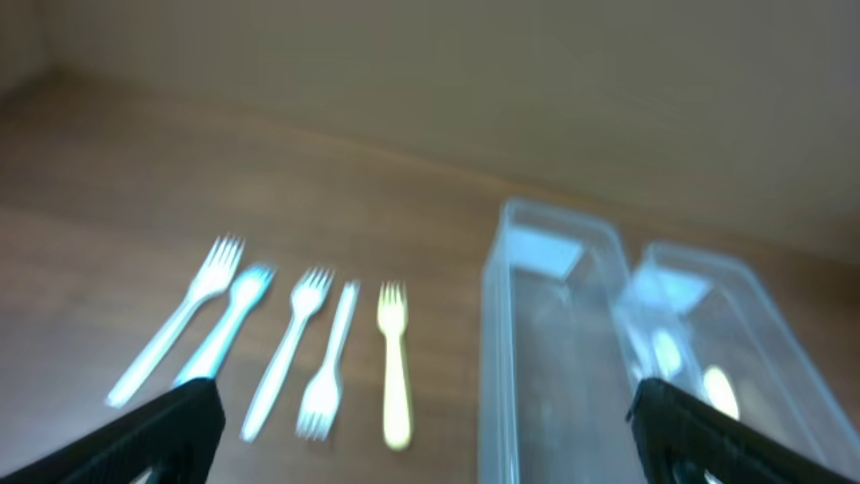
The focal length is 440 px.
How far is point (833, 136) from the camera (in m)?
0.581
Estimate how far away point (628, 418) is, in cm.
42.7
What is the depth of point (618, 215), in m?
0.677
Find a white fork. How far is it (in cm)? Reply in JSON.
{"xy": [210, 283], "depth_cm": 42.5}
